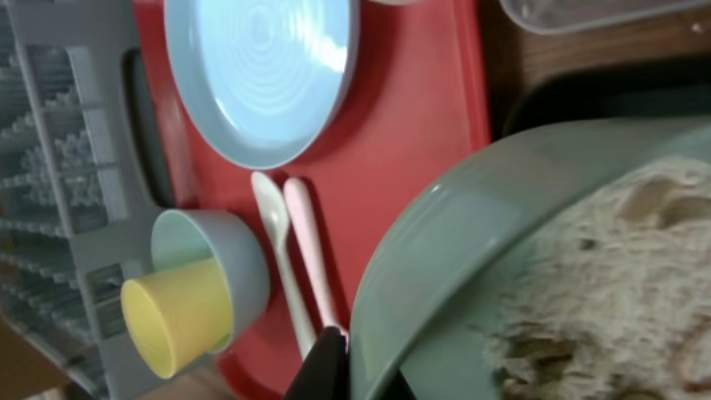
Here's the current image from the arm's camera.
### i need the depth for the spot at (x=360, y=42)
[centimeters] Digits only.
23.9

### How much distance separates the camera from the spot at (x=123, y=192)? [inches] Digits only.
14.9

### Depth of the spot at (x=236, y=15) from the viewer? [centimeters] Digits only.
29.8

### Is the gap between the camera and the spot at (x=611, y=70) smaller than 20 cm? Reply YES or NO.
YES

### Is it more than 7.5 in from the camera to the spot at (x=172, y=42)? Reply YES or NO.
YES

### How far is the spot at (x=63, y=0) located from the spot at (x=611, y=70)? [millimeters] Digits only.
397

